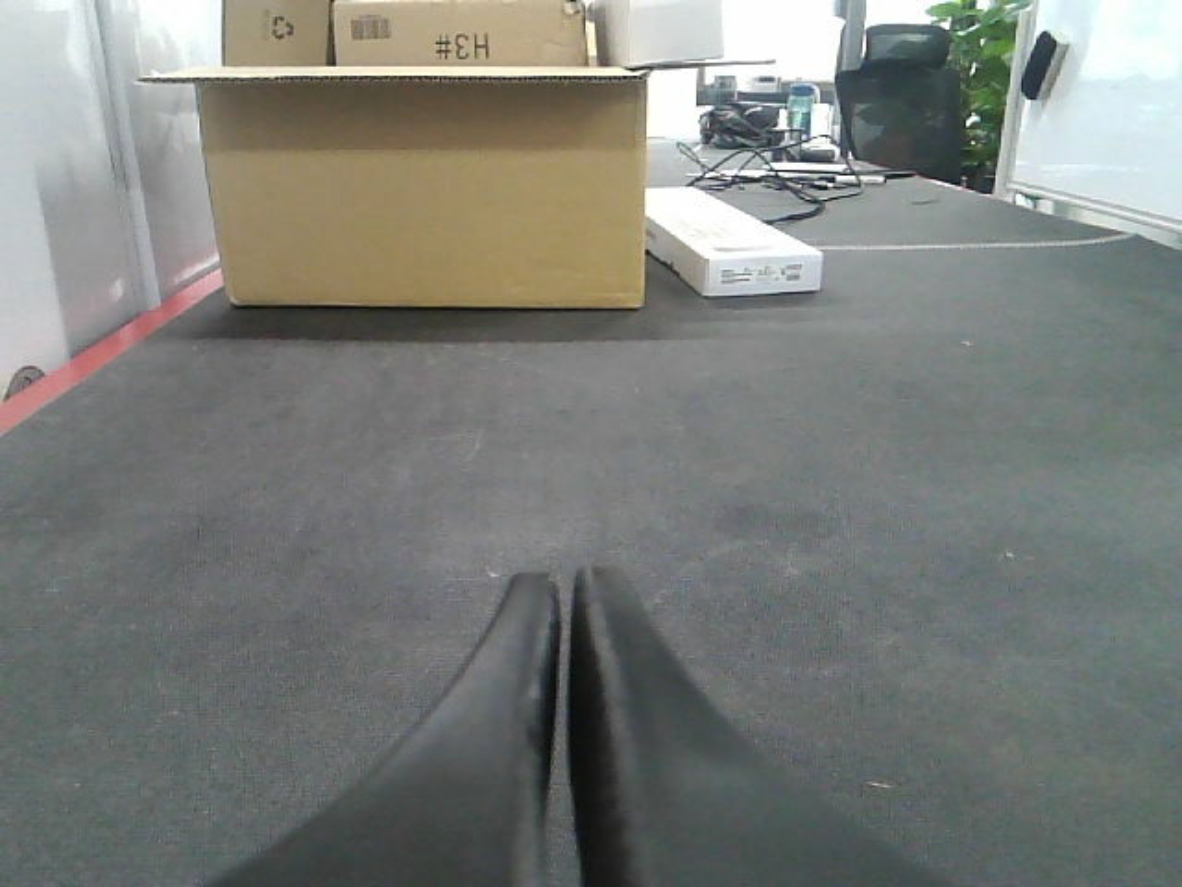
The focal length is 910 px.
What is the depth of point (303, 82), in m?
0.826
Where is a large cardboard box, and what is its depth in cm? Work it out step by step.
Position in the image: (372, 185)
Endpoints: (208, 185), (642, 188)
Size in the image = √((642 - 208)² + (188 - 185)²) = 434 px
Physical size ≈ 44.0 cm
Distance from the camera = focal length · physical size / size in the image = 910 · 44.0 / 434 = 92.3 cm
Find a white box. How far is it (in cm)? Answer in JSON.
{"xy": [638, 32], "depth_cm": 81.9}
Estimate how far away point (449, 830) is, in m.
0.063
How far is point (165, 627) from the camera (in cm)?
43.1
